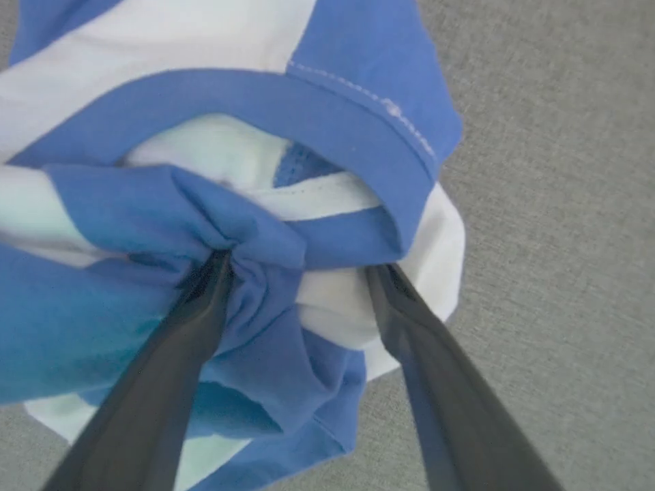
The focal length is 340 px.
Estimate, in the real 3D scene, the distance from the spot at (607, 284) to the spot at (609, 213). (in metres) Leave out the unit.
0.023

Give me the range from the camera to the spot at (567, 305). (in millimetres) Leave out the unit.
116

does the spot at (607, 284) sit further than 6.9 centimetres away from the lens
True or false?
true

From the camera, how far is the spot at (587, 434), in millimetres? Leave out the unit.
125

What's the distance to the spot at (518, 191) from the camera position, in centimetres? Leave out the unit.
11.0

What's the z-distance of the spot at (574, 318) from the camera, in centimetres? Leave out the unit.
11.7

